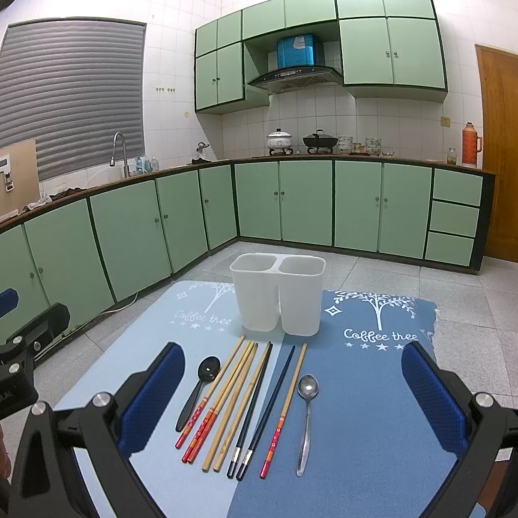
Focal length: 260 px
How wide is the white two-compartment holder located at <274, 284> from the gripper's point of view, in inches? 5.7 inches, roughly.
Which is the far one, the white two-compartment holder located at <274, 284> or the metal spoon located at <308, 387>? Farther: the white two-compartment holder
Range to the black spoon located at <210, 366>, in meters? Approximately 0.371 meters.
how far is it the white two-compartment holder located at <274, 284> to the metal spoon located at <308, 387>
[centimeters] Approximately 17.0 centimeters.
